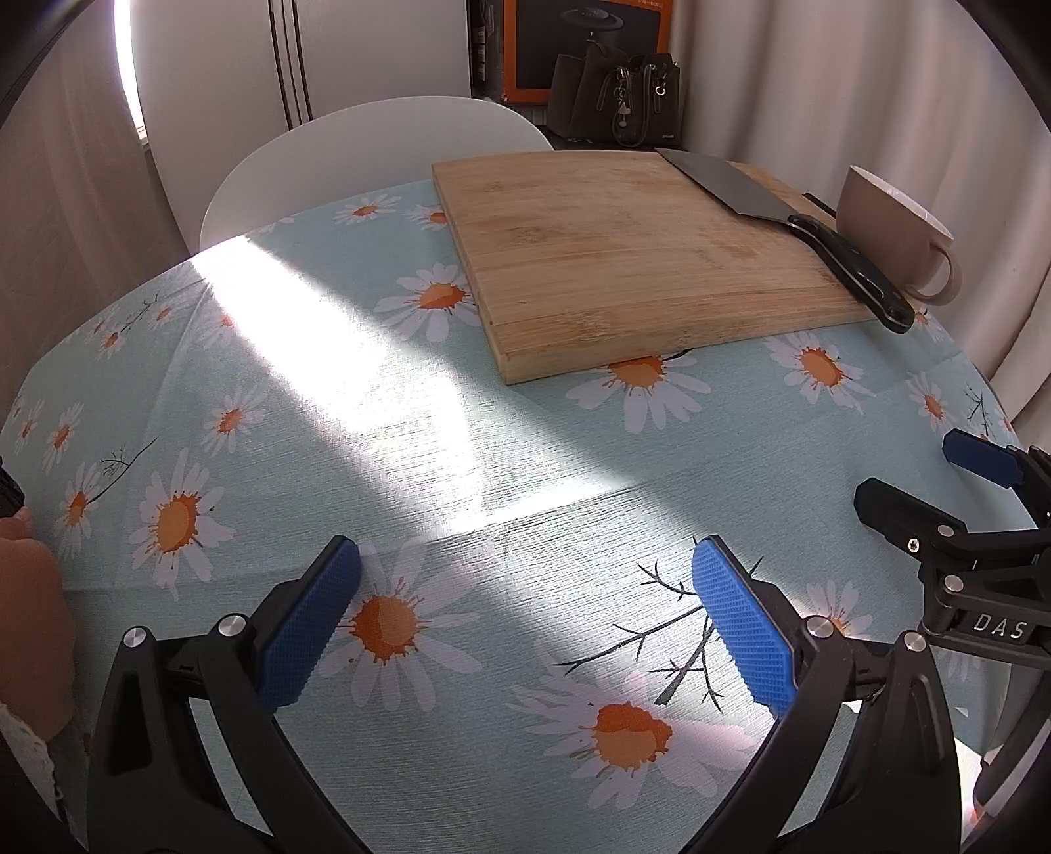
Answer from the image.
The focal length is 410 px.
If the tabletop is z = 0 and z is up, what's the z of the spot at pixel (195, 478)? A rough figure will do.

roughly 0 mm

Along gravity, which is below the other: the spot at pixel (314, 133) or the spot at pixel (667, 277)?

the spot at pixel (667, 277)

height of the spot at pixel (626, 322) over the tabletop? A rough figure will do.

roughly 16 mm

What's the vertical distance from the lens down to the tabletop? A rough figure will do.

roughly 116 mm

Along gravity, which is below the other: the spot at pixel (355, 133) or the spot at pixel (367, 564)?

the spot at pixel (367, 564)

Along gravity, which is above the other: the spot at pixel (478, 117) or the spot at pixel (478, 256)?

the spot at pixel (478, 117)

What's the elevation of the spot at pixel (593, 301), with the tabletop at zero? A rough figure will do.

roughly 16 mm

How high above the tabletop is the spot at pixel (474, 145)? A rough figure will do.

roughly 16 mm

